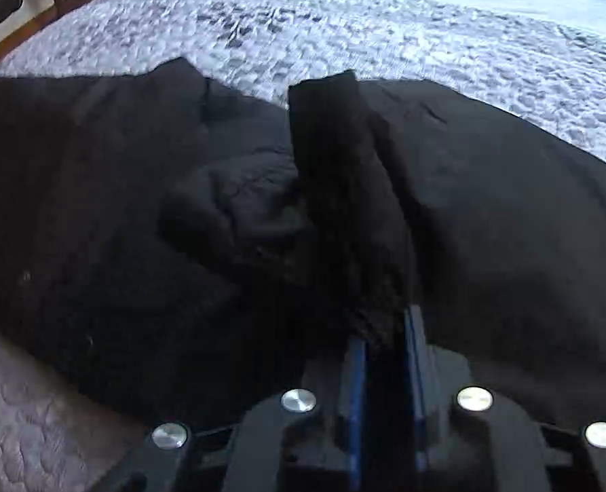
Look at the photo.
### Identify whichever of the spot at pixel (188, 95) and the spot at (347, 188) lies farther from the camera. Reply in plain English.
The spot at pixel (188, 95) is deeper.

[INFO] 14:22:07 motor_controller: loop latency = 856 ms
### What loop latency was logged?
856 ms

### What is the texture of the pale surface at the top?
It has a bumpy, quilted texture.

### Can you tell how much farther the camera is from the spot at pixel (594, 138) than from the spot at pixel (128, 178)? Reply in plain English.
Just about 43 millimeters.

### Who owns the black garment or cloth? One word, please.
Unknown

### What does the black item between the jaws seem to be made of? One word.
Fabric

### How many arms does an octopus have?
An octopus has eight arms.

